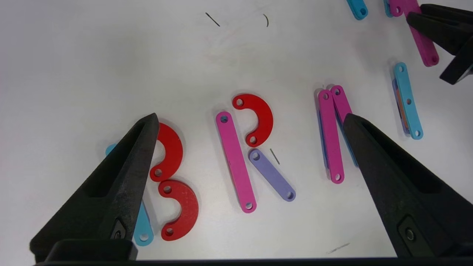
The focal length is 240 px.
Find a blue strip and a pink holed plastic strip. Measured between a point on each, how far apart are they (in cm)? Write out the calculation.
Blue strip: at (401, 74), depth ≈ 35.4 cm
Pink holed plastic strip: at (225, 126), depth ≈ 29.0 cm
Difference in the image plane ≈ 27.2 cm
Depth difference = 35.4 - 29.0 = 6.4 cm
Straight-line distance = sqrt(difference in the image plane^2 + depth difference^2) = sqrt(27.2^2 + 6.4^2) = 27.9 cm
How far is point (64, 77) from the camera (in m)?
0.260
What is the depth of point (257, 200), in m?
0.312
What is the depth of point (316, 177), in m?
0.332
